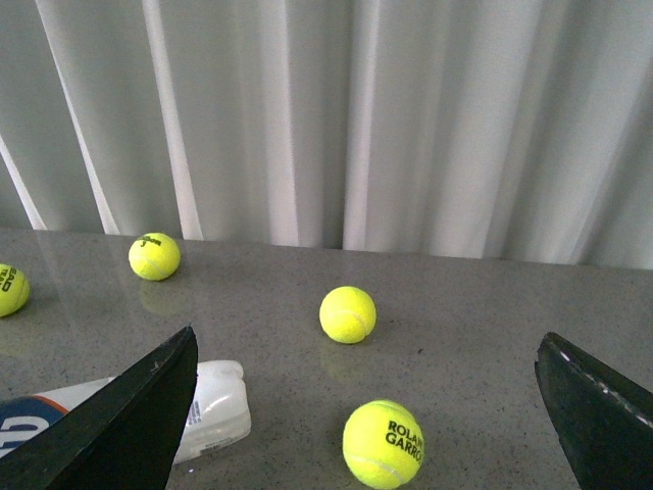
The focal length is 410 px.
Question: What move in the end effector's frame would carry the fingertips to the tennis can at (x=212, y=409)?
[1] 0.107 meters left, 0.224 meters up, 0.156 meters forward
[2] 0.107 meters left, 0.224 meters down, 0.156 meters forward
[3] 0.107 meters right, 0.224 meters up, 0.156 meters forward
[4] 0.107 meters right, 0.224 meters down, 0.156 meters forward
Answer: 2

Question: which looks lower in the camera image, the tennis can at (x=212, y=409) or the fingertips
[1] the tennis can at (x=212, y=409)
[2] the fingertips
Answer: 1

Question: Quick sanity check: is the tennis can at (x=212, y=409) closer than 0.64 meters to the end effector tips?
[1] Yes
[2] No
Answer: 1

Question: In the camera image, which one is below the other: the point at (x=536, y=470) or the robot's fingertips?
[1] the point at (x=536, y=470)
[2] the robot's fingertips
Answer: 1

